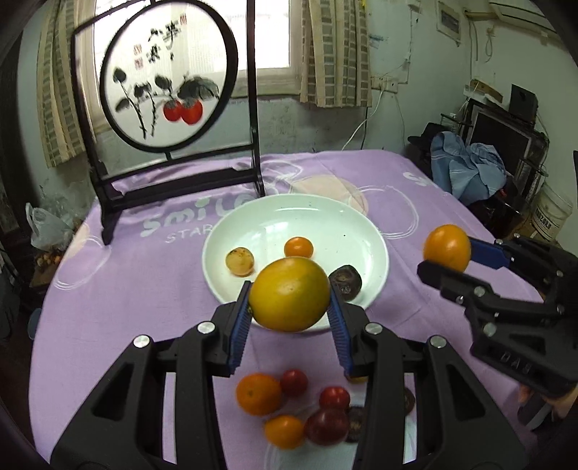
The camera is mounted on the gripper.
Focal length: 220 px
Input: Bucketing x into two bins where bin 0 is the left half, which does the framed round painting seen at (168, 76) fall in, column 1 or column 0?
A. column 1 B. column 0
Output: B
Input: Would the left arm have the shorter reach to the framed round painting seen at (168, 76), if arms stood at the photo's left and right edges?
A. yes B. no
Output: A
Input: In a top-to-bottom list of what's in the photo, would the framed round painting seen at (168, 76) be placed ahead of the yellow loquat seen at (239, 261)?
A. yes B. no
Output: A
